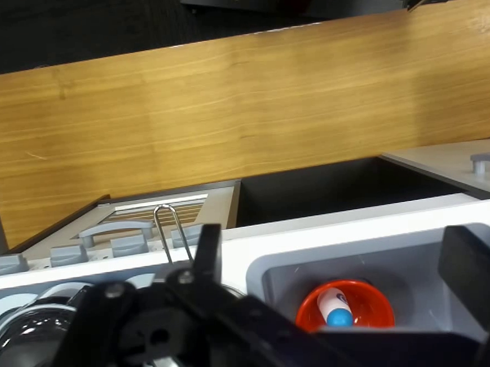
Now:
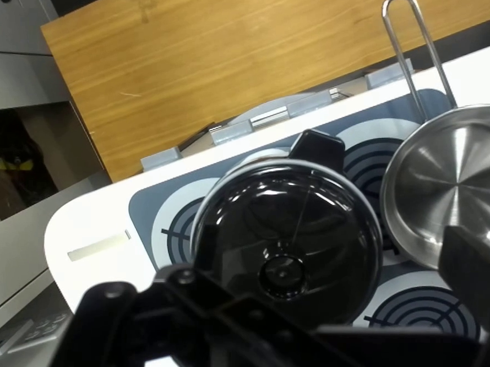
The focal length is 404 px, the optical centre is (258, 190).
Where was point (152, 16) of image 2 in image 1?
[69, 95]
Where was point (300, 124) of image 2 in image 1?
[107, 266]
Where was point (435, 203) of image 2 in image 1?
hidden
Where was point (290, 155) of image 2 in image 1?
[70, 302]
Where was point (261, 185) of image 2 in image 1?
[42, 322]
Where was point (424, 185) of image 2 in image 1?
hidden
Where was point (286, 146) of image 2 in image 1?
[87, 282]
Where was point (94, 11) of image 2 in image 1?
[17, 80]
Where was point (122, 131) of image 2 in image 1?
[22, 186]
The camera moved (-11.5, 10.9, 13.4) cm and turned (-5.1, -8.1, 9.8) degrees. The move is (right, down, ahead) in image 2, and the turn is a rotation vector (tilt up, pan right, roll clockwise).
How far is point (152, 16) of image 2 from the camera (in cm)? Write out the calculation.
Same point in image 1: (69, 95)
Lens distortion: small
Without the rotation = (69, 95) rotated by (5.1, 8.1, -9.8) degrees = (116, 91)
Disparity in y = 91 - 16 = 75 px
Pixels from centre = 91 - 190 = -99 px
Depth = (focal length * move down - pixels from centre * move ahead) / disparity = (404 * 10.9 - (-99) * 13.4) / 75 = (4403.6 - (-1326.6)) / 75 = 5730.2 / 75 = 76.4 cm
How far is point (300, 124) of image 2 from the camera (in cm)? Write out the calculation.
Same point in image 1: (107, 266)
Lens distortion: small
Without the rotation = (107, 266) rotated by (5.1, 8.1, -9.8) degrees = (182, 246)
Disparity in y = 246 - 124 = 122 px
Pixels from centre = 246 - 190 = 56 px
Depth = (focal length * move down - pixels from centre * move ahead) / disparity = (404 * 10.9 - 56 * 13.4) / 122 = (4403.6 - 750.4) / 122 = 3653.2 / 122 = 29.9 cm
